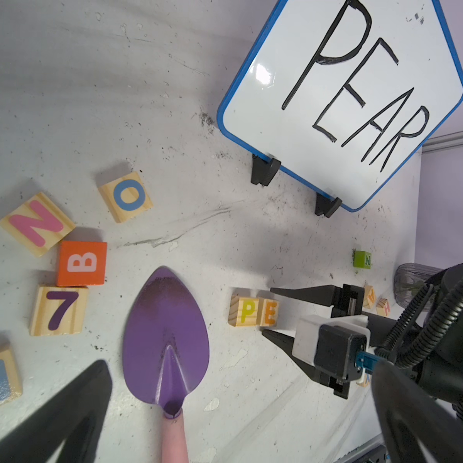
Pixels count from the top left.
gripper to the block @ (38, 224) move?? left right up down fwd back
Report lengths in cm. Number only. Count right and up and forward as positive. Answer: [-13.5, +1.3, +9.1]
Does the extended centerline of the gripper come within 5.1 cm of the purple scoop? Answer: No.
how far forward along the approach axis is the purple scoop relative to the finger tips
Report lengths in cm. Number only. Answer: 9.0
